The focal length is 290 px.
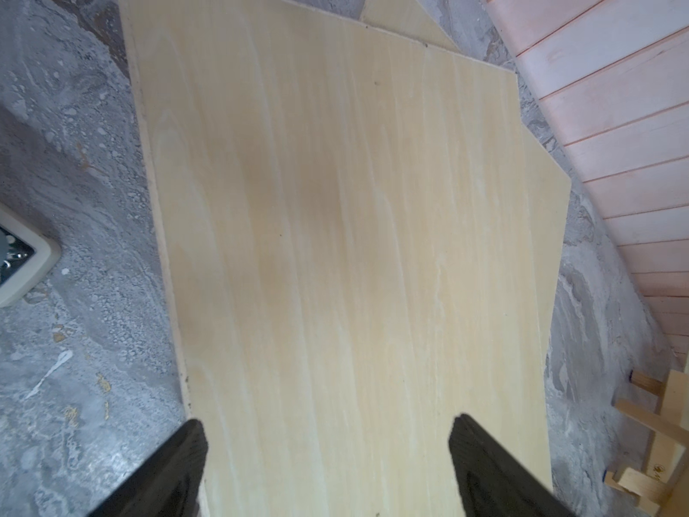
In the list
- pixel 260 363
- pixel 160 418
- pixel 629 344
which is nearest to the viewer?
pixel 260 363

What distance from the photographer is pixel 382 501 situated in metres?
0.17

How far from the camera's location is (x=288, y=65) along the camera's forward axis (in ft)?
0.50

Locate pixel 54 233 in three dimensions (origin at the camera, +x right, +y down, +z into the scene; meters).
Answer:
(-0.159, -0.013, 0.150)

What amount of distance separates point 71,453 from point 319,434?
5.44 inches

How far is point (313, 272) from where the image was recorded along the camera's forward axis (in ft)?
0.51

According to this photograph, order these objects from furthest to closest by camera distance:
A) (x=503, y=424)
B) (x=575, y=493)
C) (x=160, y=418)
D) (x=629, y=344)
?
(x=629, y=344) → (x=575, y=493) → (x=503, y=424) → (x=160, y=418)

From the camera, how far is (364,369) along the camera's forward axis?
0.543 ft

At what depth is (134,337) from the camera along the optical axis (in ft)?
0.54

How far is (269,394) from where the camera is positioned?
5.55 inches

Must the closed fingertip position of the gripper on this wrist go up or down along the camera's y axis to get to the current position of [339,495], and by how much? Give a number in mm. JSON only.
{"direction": "down", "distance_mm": 71}

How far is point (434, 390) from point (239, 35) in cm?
21.3

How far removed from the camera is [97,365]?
0.512 feet

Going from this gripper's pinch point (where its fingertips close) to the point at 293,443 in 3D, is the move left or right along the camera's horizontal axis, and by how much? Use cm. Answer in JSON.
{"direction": "left", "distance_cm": 2.1}

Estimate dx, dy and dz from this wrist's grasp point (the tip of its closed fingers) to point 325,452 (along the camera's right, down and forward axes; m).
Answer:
(-0.006, 0.046, 0.060)

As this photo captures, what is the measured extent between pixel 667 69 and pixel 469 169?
289 mm

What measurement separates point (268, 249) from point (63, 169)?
12.4 centimetres

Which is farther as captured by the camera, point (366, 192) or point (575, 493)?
point (575, 493)

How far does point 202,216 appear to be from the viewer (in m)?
0.13

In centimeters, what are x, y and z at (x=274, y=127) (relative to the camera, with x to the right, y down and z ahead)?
(-3.6, -6.2, 14.6)

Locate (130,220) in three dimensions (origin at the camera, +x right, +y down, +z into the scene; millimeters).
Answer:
(-128, -21, 166)

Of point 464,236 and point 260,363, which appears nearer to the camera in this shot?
point 260,363

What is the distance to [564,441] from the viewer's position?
1.264 ft

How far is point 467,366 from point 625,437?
1.586 feet

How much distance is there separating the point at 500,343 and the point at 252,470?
0.18m

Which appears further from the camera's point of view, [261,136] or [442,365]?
[442,365]

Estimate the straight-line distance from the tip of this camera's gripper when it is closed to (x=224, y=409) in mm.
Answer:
64
